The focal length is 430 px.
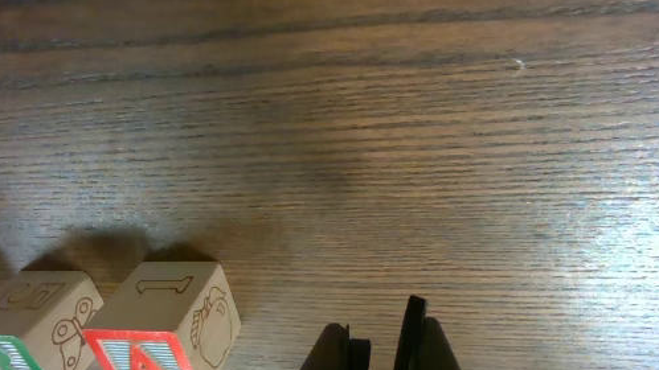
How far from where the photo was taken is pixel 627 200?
0.106 metres

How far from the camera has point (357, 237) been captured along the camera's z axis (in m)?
0.128

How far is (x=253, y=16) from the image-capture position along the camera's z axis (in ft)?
0.339

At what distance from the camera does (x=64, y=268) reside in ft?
0.520

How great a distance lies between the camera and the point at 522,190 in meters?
0.111

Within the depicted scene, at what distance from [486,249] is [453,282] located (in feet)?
0.051

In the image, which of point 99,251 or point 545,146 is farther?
point 99,251

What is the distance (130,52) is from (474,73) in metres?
0.087

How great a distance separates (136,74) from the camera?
11.7 cm

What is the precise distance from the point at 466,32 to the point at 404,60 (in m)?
0.015

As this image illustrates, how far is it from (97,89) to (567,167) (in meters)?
0.127

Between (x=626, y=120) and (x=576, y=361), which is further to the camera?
(x=576, y=361)

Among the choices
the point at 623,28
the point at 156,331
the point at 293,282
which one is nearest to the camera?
the point at 623,28

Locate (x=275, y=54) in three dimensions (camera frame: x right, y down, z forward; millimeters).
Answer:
(-13, -32, 107)

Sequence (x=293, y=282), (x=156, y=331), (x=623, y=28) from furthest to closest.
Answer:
(x=293, y=282) → (x=156, y=331) → (x=623, y=28)

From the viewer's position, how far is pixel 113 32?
0.369 ft

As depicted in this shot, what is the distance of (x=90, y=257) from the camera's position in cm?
15.3

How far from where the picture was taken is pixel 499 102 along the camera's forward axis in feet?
0.332

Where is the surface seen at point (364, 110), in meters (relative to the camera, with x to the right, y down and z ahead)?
(0.009, -0.019, 0.109)

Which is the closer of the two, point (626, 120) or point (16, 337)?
point (626, 120)

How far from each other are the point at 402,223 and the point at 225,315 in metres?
0.067

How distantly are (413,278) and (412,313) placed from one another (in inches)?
1.67

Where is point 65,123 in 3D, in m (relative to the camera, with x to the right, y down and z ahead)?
(-0.077, -0.018, 0.129)
